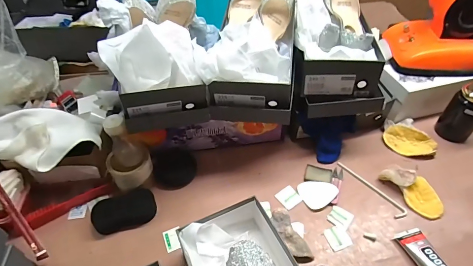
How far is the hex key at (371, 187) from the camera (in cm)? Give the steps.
Edges: (337, 164), (406, 216)
True span ≈ 19.3 cm
Apparent span = √((406 − 337)² + (216 − 164)²) = 86 px
Focal length ≈ 300 px
Depth = focal length × true span ÷ apparent span = 300 × 19.3 ÷ 86 = 67.3 cm
